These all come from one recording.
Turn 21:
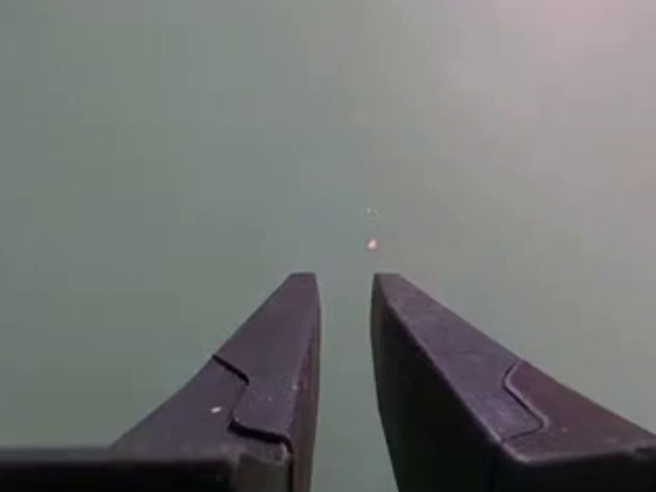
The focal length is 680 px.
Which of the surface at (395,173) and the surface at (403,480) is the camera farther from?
surface at (395,173)
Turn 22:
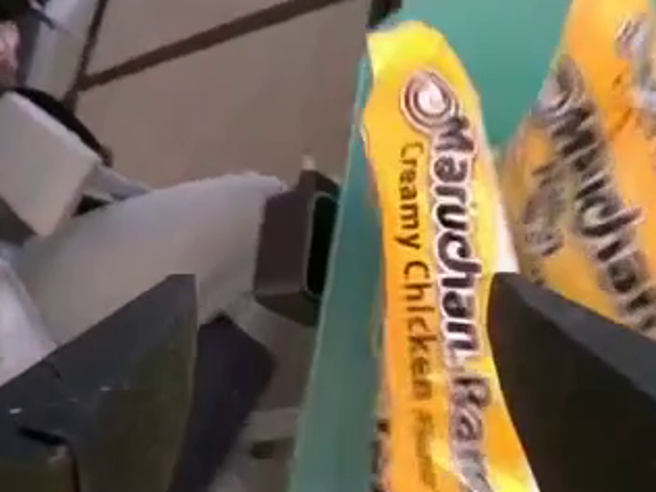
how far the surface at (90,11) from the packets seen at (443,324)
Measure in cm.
220.8
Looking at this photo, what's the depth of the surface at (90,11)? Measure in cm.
205.6
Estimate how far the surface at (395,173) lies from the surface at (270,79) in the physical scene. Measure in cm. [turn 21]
4.2
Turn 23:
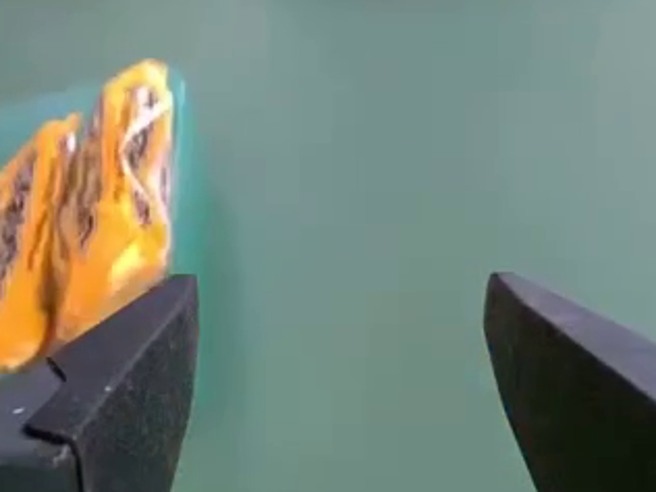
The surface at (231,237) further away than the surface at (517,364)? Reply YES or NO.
YES.
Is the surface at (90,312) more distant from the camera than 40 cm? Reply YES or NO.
NO.
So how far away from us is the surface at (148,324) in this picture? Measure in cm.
8.4
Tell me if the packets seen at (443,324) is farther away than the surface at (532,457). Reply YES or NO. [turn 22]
YES.
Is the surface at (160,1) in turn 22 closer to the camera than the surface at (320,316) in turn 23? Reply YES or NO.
NO.
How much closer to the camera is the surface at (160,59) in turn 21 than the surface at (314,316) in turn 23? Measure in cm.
13.8
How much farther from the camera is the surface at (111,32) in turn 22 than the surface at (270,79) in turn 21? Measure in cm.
173.1
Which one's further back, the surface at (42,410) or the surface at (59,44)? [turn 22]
surface at (59,44)
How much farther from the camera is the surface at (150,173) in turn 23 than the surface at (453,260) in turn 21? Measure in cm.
10.8
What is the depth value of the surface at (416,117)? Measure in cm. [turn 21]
17.6
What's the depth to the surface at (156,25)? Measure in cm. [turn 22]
176.2
